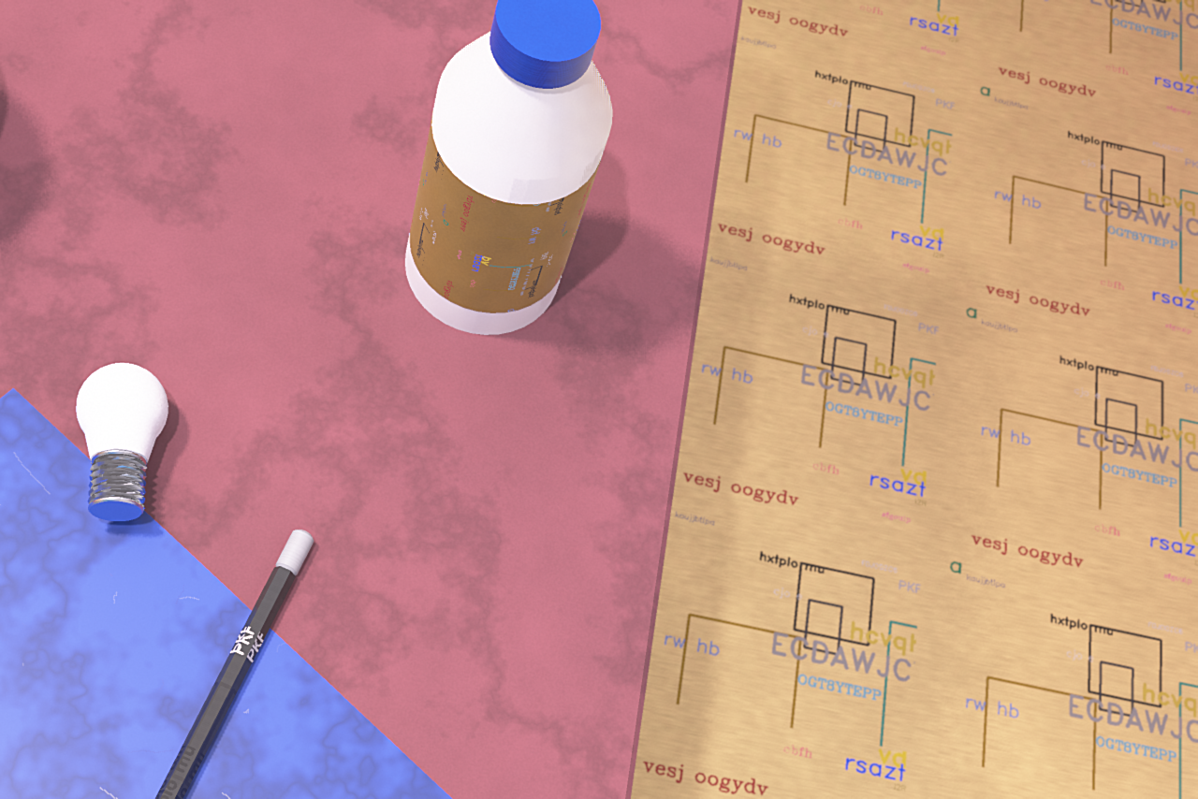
Question: distance from camera to the bottle near (x=509, y=167)? (in centimeters) Answer in a sentence.
Answer: It's 57 centimetres away.

Question: What distance separates the spot at (x=854, y=134) from the camera? (in centimeters) Tell me briefly.
Answer: About 168 centimetres.

Question: Between the spot at (x=1077, y=47) and the spot at (x=514, y=312), which is nearer the lens? Tell me briefly.
Answer: Should be the spot at (x=514, y=312).

Question: depth check: the bulb near (x=120, y=436) vs the spot at (x=808, y=449), which is farther
Tell me briefly.
Answer: The spot at (x=808, y=449), by depth.

Question: Let me check the distance from the bulb near (x=120, y=436) to the bottle near (x=509, y=167). (in centimeters) Tell me briefly.
Answer: About 14 centimetres, straight-line.

Question: Is the spot at (x=458, y=268) out past 40 centimetres from the camera? Return a boolean.
Answer: true

